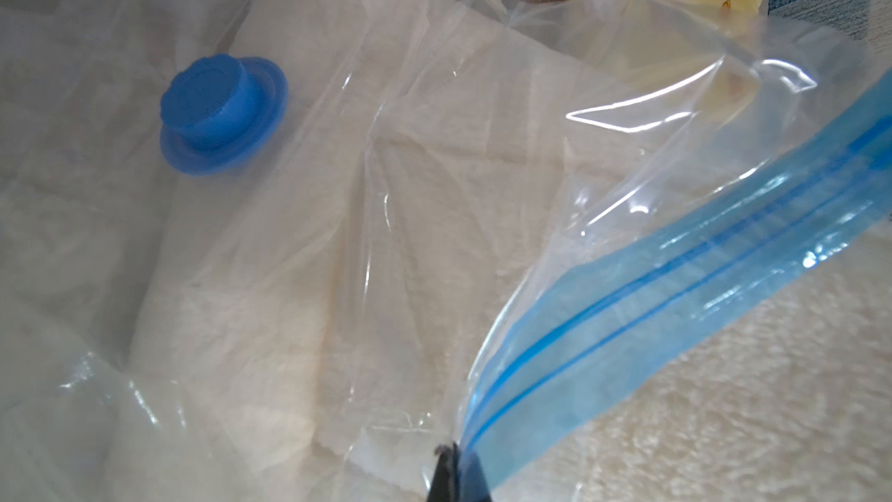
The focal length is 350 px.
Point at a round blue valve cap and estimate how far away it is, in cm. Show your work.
Location: (222, 115)
Endpoints: (160, 114), (282, 115)
Size in pixels = sqrt((282 - 160)^2 + (115 - 114)^2) = 122 px
True size: about 5.6 cm
Distance from the camera = focal length * true size / size in pixels = 350 * 5.6 / 122 = 16.1 cm
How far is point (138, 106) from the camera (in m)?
0.158
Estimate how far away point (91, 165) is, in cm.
15.2
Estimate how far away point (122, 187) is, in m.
0.157
